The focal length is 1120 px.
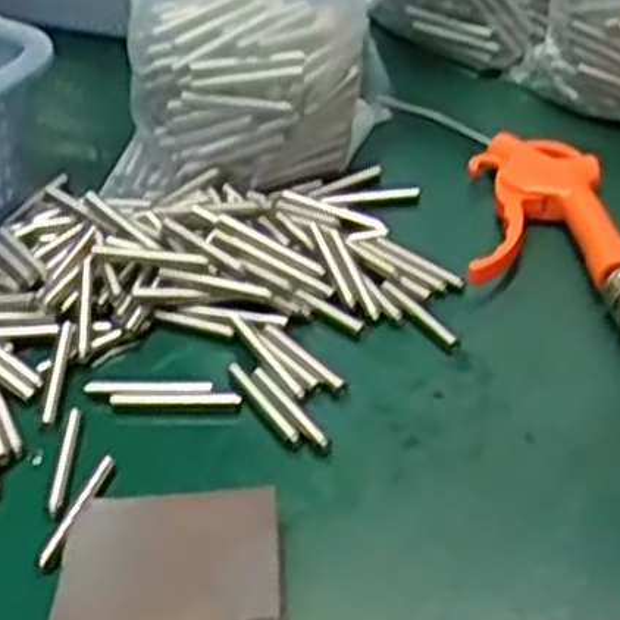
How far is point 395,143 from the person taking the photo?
0.70m

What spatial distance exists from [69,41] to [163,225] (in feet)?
1.00

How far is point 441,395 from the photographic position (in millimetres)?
505

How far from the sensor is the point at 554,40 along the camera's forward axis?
0.69 meters

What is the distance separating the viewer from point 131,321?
0.55m

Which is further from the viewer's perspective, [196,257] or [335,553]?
[196,257]

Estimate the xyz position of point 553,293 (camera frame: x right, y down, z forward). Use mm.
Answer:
(123, -8, 564)

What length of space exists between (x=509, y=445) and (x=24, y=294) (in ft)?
0.81

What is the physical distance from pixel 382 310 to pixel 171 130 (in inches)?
6.36

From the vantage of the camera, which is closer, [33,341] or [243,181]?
[33,341]

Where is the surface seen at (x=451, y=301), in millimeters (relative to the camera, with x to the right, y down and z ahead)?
(71, -4, 561)

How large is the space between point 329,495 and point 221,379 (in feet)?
0.28

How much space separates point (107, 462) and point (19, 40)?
25.2cm

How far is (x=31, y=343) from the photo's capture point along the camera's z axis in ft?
1.83

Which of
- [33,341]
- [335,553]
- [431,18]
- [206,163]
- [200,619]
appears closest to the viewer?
[200,619]

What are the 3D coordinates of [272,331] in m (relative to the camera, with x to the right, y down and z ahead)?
(-0.018, 0.011, 0.545)

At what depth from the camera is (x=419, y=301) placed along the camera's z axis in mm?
556

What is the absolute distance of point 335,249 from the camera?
1.906 ft

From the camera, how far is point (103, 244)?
22.69 inches

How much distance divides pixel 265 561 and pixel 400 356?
0.510 feet

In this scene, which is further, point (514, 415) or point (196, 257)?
point (196, 257)

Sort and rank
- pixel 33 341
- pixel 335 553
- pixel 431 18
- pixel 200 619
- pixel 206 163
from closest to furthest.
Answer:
pixel 200 619 → pixel 335 553 → pixel 33 341 → pixel 206 163 → pixel 431 18

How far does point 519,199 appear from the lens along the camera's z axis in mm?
602
